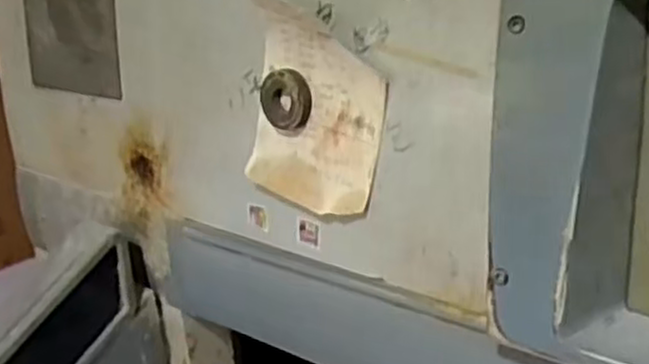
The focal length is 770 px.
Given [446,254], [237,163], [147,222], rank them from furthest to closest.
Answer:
1. [147,222]
2. [237,163]
3. [446,254]

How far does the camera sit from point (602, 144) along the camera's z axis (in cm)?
43.6

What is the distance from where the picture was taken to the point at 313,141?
60.6 cm

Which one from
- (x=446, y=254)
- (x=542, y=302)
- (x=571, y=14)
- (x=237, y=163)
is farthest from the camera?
(x=237, y=163)

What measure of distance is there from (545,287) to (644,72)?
5.44 inches

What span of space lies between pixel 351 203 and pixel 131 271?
30.5 centimetres

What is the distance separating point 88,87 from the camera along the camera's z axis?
2.601 ft

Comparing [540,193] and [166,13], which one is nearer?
[540,193]

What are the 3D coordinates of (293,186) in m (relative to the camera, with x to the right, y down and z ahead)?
(-0.025, 0.004, 0.625)

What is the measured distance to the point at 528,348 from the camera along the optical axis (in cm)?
48.1

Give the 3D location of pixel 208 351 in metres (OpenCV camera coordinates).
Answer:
(-0.128, 0.187, 0.850)

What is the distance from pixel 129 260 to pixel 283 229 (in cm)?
21.0

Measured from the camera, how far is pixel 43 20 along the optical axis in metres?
0.827

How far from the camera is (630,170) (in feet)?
1.462

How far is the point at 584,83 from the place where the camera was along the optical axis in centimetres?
42.3

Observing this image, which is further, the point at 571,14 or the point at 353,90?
the point at 353,90

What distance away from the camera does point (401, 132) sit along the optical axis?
55.1cm

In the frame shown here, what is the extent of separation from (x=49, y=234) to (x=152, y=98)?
0.905ft

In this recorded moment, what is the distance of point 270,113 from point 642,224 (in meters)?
0.301

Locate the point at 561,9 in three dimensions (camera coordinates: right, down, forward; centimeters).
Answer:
(13.2, -9.6, 42.3)

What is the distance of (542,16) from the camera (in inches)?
16.99

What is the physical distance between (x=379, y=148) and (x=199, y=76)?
205 mm

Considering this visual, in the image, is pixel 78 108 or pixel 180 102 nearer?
pixel 180 102
